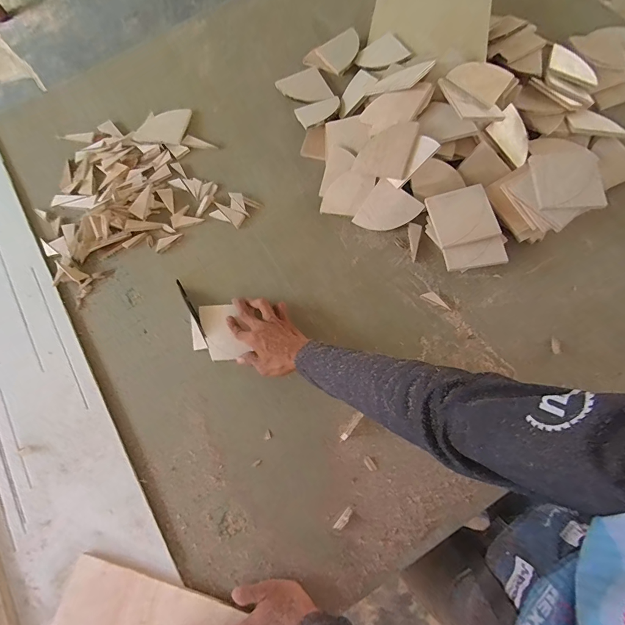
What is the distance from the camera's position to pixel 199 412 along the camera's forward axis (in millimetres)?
595

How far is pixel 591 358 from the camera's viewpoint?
569 mm

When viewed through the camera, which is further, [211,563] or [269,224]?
[269,224]

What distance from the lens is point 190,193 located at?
2.354ft

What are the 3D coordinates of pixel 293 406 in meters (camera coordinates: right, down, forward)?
(-0.031, 0.155, 0.593)

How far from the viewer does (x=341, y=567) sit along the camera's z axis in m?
0.521

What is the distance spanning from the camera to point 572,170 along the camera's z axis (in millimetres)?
591

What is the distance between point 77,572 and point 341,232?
26.93 inches

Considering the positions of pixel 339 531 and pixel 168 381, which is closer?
pixel 339 531

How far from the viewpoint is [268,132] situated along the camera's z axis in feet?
2.494

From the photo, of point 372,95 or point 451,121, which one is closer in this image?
point 451,121

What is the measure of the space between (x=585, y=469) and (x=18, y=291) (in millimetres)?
859

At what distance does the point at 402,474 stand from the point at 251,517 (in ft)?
0.799

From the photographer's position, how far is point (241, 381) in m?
0.603

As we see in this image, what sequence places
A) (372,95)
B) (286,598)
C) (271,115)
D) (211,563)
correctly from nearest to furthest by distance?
1. (286,598)
2. (211,563)
3. (372,95)
4. (271,115)

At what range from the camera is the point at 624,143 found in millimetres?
665

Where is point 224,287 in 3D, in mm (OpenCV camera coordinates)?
(-164, -47, 663)

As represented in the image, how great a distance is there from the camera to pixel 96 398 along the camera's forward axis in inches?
23.88

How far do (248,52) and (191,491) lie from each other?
92.9cm

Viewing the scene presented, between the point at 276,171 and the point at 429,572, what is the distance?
785 mm

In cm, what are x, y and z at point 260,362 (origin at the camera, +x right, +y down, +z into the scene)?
(-8.3, 8.0, 56.6)

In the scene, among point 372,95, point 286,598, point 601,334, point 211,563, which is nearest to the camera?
point 286,598

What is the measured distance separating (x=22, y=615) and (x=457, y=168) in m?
0.988
